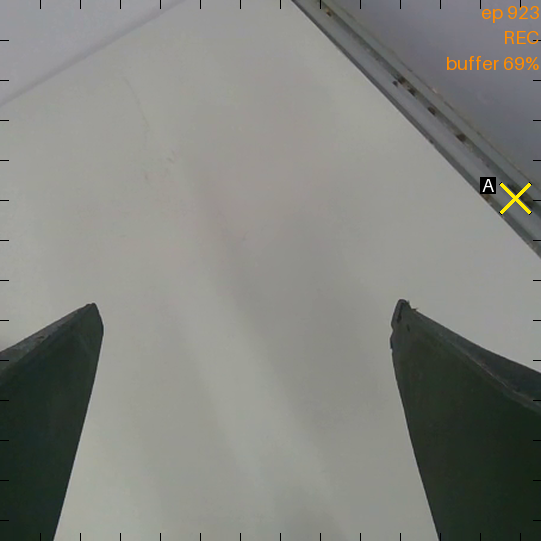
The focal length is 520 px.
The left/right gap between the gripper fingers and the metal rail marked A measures 9.1 inches to the right.
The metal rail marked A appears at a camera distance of 17.3 inches.
